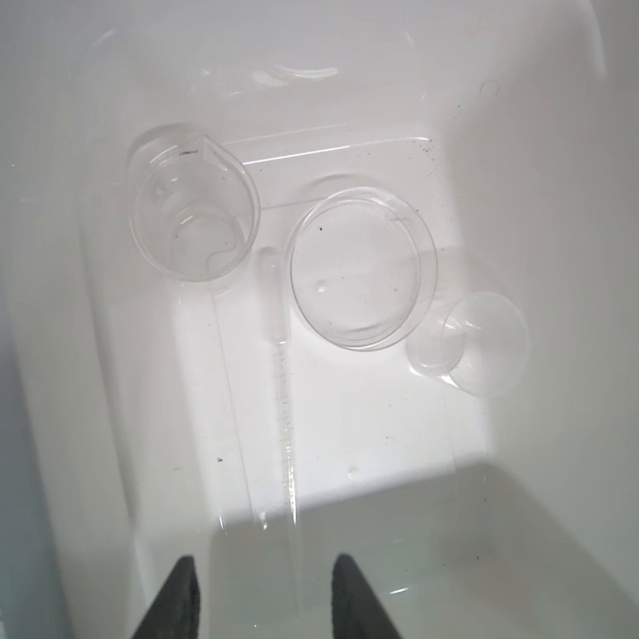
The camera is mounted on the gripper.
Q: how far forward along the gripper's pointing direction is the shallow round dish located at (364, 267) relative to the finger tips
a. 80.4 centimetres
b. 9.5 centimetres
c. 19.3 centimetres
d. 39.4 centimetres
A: c
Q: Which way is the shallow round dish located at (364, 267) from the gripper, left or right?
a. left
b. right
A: b
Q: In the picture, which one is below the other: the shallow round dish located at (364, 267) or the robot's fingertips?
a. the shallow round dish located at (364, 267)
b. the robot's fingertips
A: b
